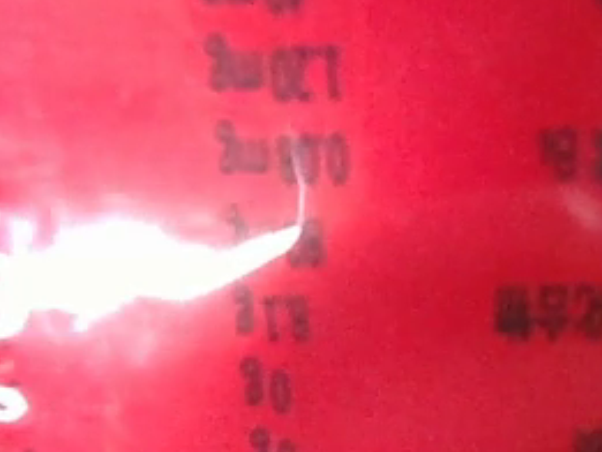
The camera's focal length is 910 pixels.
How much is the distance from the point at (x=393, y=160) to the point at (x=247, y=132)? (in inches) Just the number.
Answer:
0.3
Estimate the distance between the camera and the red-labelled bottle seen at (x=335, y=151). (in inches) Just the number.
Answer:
2.1
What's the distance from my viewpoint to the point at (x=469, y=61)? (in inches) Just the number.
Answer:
2.1
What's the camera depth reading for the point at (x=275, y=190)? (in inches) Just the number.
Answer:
2.2
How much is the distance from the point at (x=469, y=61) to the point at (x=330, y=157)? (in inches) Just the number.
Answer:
0.4
